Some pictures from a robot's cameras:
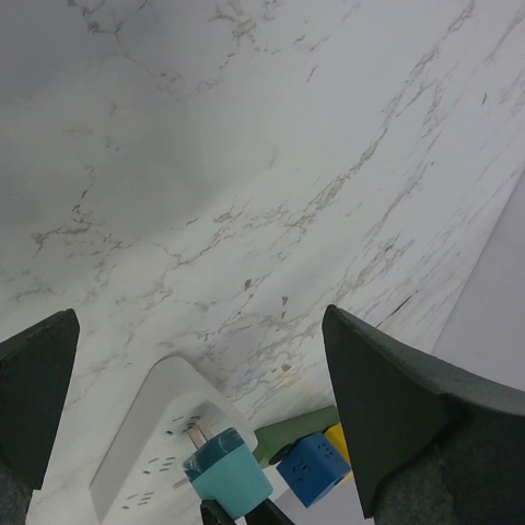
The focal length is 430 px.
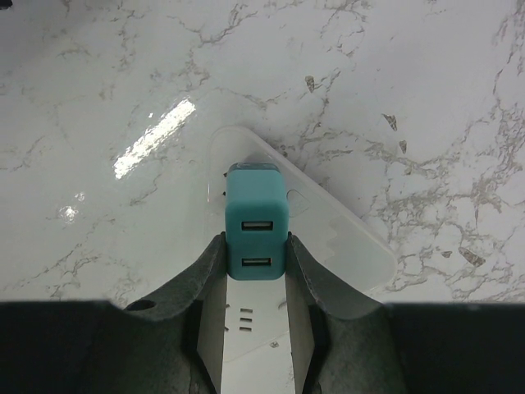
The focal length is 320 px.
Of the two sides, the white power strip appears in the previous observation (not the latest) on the left.
